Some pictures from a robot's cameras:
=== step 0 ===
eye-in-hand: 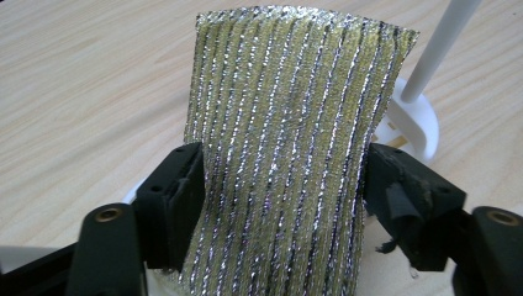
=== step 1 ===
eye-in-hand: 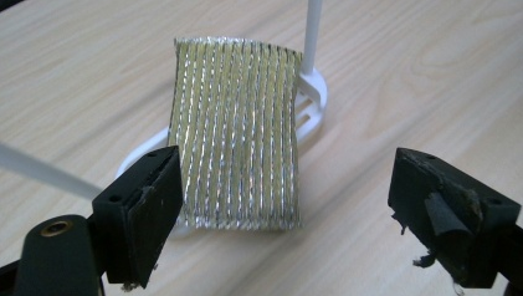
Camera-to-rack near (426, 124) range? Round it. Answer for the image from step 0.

Approximately 12 centimeters.

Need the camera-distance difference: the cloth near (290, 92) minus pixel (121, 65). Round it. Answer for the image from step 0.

Depth difference is -12 centimeters.

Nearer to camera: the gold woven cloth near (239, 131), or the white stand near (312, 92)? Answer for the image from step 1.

The gold woven cloth is in front.

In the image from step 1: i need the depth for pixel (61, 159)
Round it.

It's 22 centimeters away.

